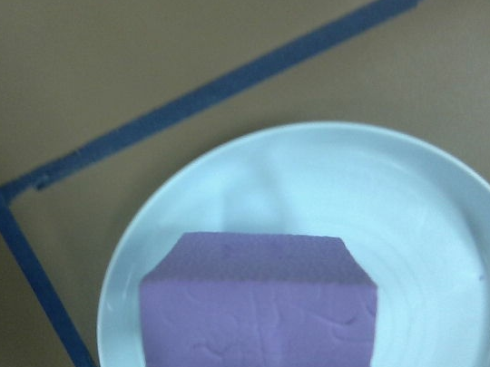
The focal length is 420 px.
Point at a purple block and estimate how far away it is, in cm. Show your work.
Position in the image: (260, 325)
Endpoints: (142, 328), (375, 328)
Size in pixels = 375 − 142 = 233 px
True size ≈ 6.2 cm
Depth = focal length × true size / size in pixels = 420 × 6.2 / 233 = 11.2 cm
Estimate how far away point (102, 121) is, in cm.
18.7
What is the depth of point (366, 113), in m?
0.181
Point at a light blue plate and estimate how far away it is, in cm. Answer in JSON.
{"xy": [437, 262], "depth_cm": 18.9}
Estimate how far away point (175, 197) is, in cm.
18.6
